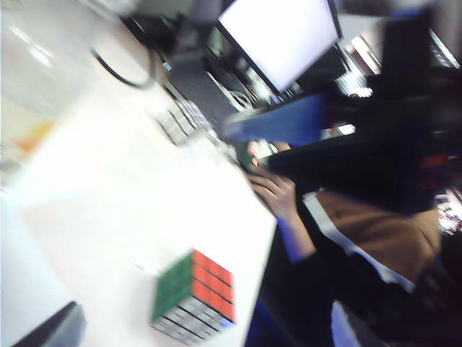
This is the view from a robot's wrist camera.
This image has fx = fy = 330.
Moving straight along its axis, the tool tip reaches the level of the cube @ [195, 299] after thirteen centimetres.
Measured against the claw, the cube @ [195, 299] lies left.
